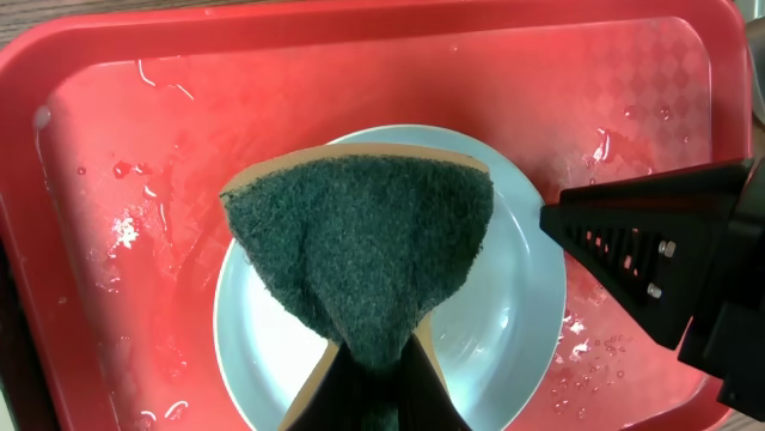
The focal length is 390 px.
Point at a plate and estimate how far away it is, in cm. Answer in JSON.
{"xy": [495, 323], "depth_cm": 23.1}
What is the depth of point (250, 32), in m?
0.176
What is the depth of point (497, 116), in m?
0.219
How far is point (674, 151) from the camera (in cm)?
25.4
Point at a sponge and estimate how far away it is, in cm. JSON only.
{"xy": [360, 217], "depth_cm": 7.4}
